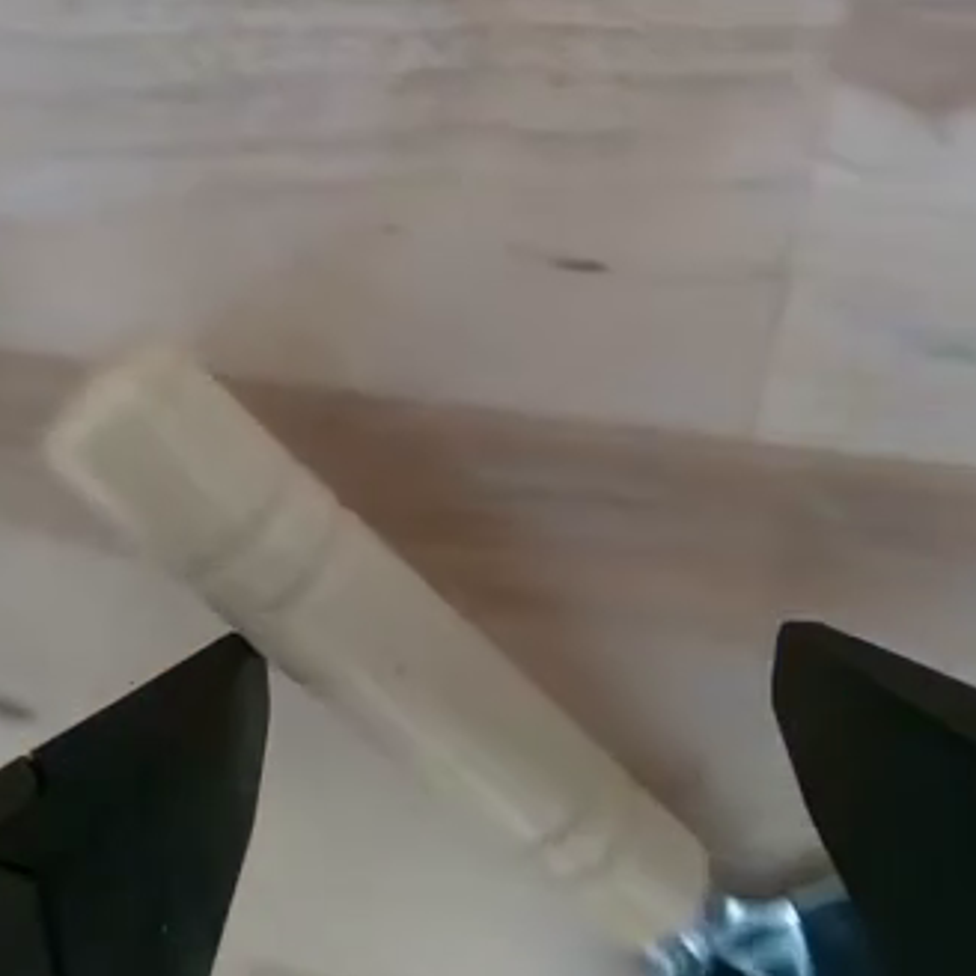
Please say if the wooden handle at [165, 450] is on the left or right of the tool.
That's left.
